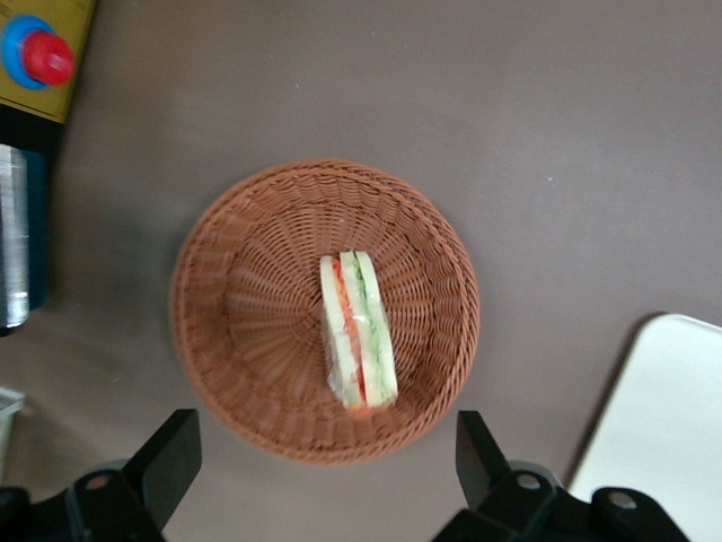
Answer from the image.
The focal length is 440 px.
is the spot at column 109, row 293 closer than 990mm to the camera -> Yes.
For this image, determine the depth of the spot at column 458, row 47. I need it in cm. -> Around 42.1cm.
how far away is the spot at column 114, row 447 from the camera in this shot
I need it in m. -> Around 0.509m.
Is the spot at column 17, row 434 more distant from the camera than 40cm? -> Yes.
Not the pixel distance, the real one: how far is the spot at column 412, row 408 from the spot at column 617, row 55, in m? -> Around 0.390m.
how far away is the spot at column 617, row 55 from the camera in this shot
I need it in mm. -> Around 413mm.
